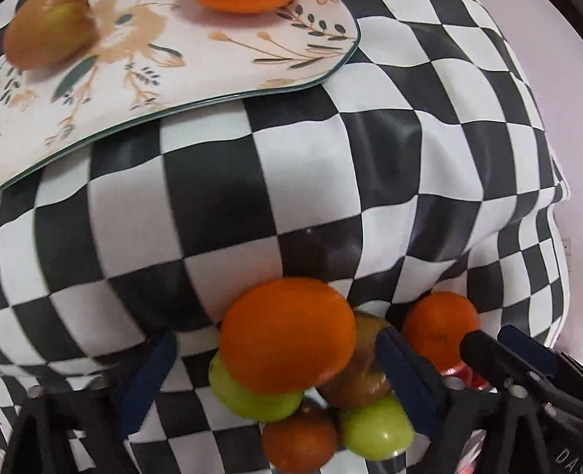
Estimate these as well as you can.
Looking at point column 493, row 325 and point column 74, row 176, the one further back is point column 493, row 325.
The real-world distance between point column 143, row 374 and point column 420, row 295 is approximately 15.3 cm.
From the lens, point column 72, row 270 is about 7.9 cm away.
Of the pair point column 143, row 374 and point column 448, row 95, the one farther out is point column 448, row 95.
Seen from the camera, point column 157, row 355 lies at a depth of 7.9 cm.
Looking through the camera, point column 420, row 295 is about 14.7 cm away.
